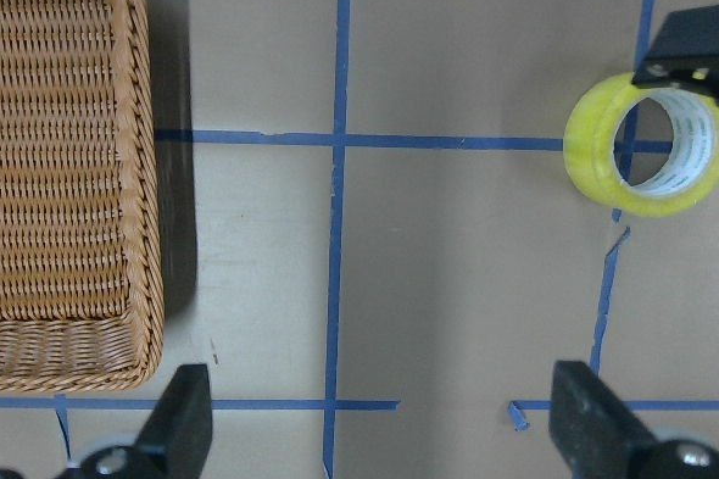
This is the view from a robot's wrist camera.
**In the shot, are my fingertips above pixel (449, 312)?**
No.

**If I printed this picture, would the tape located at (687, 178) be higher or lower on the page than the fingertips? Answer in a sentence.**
The tape located at (687, 178) is higher in the picture.

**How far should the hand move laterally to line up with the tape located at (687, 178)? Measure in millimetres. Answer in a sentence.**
Centering the tool tip on the tape located at (687, 178) calls for a sideways translation of 248 millimetres to the right.

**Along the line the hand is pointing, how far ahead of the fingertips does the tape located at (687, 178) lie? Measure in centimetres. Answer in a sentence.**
The fingertips would draw level with the tape located at (687, 178) after a forward move of 29.2 centimetres.

